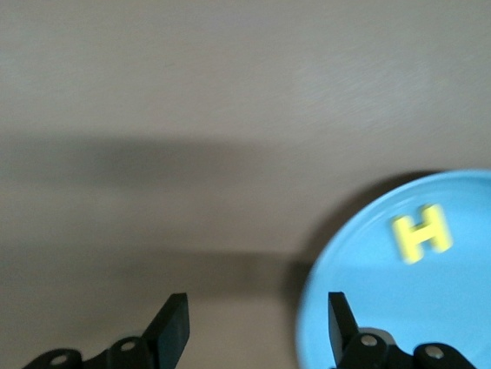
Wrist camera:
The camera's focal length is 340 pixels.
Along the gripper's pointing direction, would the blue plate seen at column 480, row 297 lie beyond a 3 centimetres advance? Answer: Yes.
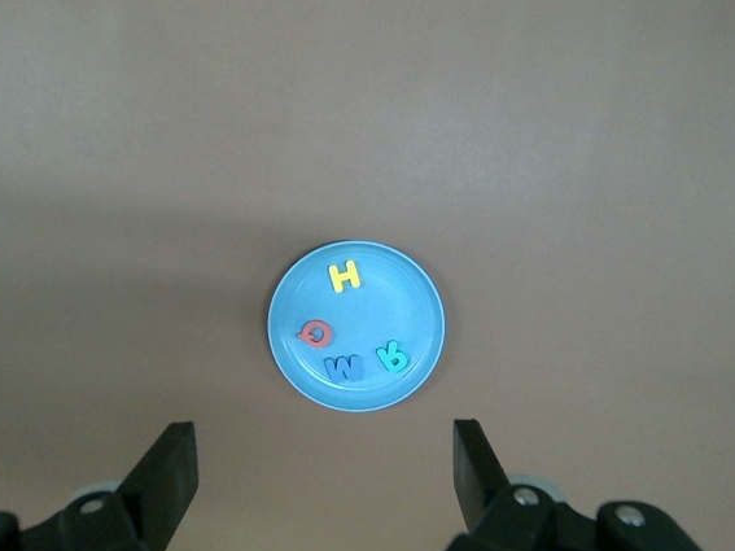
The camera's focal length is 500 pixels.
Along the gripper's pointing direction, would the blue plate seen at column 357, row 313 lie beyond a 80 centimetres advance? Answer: No.
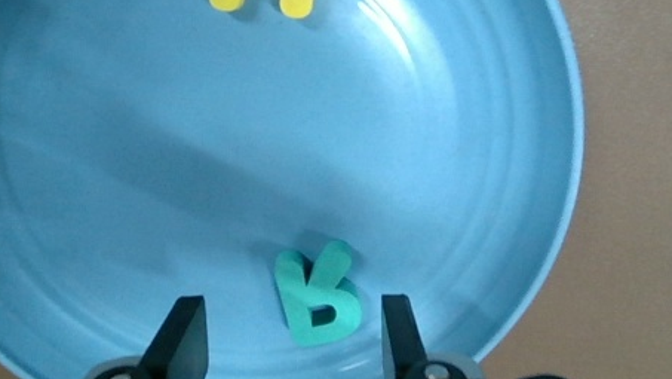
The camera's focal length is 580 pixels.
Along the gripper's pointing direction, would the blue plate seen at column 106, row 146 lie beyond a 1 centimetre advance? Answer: Yes.
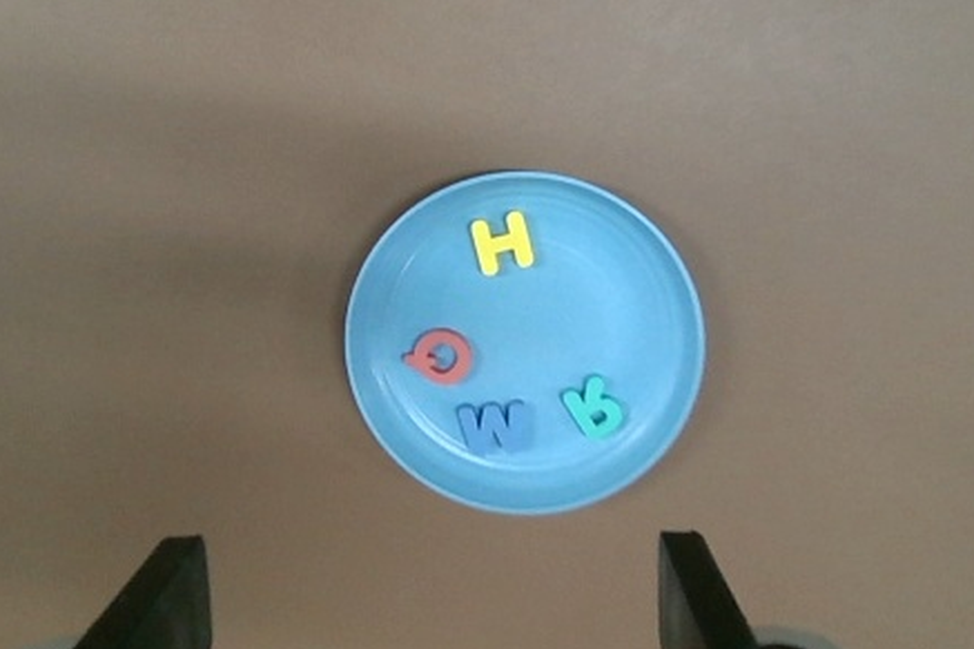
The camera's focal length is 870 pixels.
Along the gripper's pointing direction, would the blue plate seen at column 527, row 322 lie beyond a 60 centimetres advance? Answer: No.
